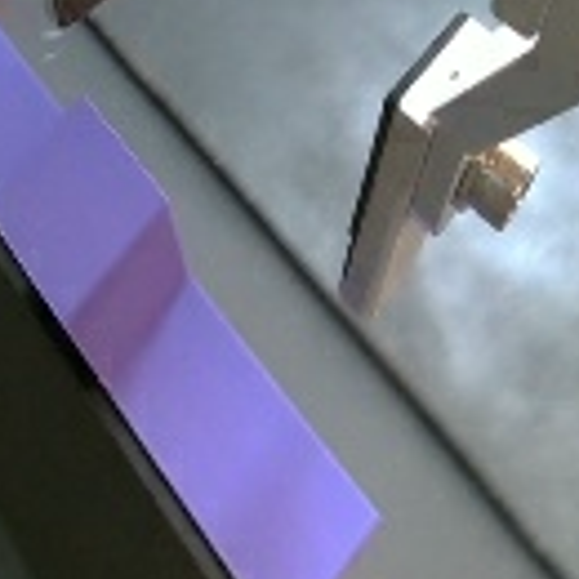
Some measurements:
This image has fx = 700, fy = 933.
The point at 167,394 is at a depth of 7 inches.
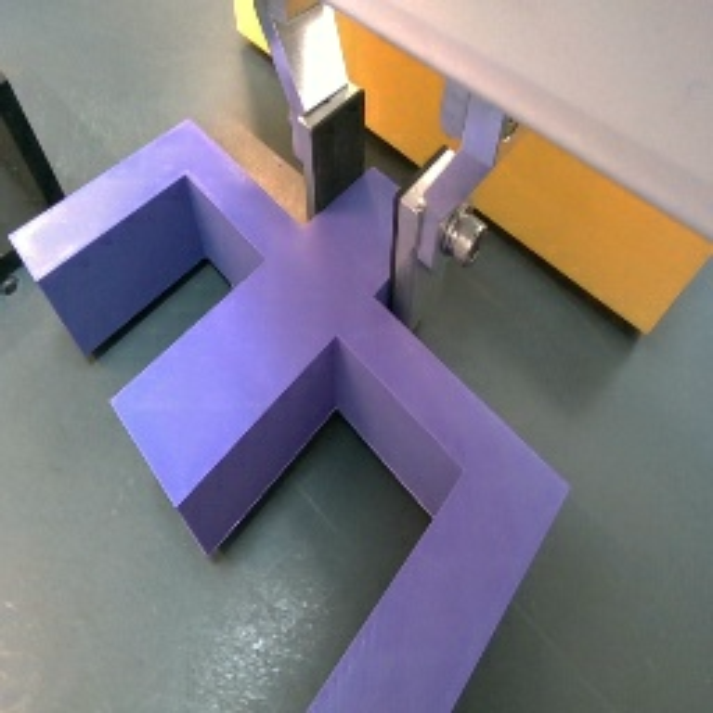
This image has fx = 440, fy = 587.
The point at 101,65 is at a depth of 9 inches.
